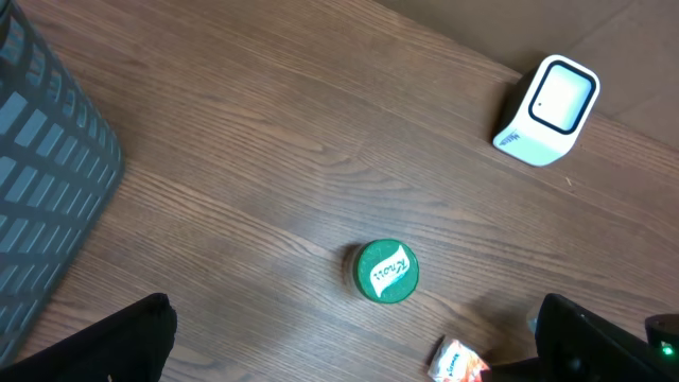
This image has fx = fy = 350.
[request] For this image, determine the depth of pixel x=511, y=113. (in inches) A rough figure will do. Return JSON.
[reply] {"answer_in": 19}
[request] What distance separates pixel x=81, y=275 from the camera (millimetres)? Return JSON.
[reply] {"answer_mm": 372}
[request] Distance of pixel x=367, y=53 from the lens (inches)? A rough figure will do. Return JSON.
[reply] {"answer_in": 20}
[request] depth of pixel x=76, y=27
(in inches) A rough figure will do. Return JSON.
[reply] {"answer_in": 17}
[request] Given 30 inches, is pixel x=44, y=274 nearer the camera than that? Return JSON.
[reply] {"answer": true}
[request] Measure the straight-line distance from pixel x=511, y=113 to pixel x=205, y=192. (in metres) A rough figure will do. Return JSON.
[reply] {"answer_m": 0.42}
